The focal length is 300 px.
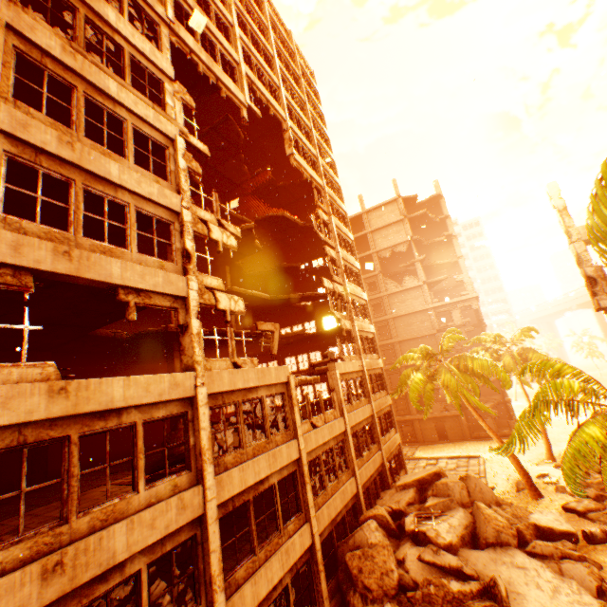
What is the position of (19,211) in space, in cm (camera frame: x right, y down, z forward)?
(-869, -280, 928)

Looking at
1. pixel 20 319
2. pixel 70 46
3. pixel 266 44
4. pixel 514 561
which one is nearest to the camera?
pixel 70 46

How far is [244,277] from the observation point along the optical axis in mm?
25922

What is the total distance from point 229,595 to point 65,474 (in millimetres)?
5642

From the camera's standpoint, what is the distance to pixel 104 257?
24.8 feet

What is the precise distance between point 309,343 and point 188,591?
20.8 metres

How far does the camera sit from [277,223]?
23.4 meters

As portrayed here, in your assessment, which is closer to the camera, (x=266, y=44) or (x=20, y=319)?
(x=20, y=319)

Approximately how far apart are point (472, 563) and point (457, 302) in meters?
28.8

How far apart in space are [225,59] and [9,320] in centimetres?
1647

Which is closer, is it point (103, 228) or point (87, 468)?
point (103, 228)

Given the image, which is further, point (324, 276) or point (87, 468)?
point (324, 276)

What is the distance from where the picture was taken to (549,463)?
23.0 m

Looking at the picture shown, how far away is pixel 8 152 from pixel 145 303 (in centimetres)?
423

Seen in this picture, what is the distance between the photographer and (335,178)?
2948cm

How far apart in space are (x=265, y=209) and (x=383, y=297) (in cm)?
2062

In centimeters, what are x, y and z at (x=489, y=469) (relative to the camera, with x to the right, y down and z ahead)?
(1432, 1279, 2331)

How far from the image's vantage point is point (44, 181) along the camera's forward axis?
8.30 m

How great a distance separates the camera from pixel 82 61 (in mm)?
8570

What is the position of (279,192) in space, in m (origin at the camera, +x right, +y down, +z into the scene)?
(-2.01, -9.28, 25.28)

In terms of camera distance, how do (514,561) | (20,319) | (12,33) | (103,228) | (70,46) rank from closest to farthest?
(12,33), (70,46), (20,319), (103,228), (514,561)

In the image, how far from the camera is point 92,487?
10.4 m

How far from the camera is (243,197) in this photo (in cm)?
2511
